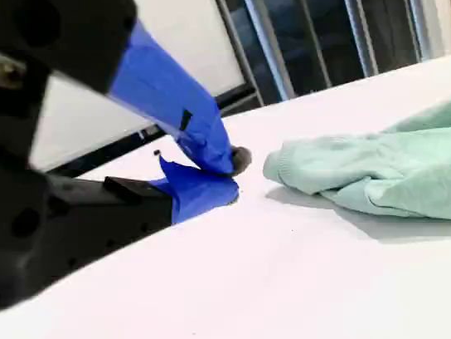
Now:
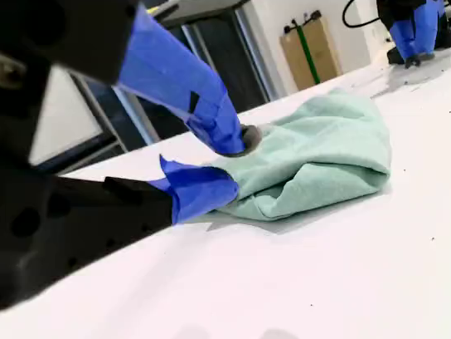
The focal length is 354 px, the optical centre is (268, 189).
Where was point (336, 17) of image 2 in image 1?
out of view
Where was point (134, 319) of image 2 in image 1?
[253, 299]
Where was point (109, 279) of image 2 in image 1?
[233, 244]
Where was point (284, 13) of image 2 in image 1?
out of view
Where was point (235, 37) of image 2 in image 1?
out of view
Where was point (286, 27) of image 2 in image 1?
out of view
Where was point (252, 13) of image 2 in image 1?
out of view
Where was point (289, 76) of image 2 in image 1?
out of view
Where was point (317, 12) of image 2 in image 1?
out of view
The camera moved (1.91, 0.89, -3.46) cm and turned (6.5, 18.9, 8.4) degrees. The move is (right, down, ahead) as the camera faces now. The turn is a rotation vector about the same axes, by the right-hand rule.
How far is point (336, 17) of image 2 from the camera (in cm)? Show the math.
Match in image 1: out of view, so can't triangulate
Depth ≈ 245.9 cm
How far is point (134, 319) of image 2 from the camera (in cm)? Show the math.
Match in image 1: (253, 299)
Lens distortion: too large to triangulate
Depth ≈ 20.5 cm
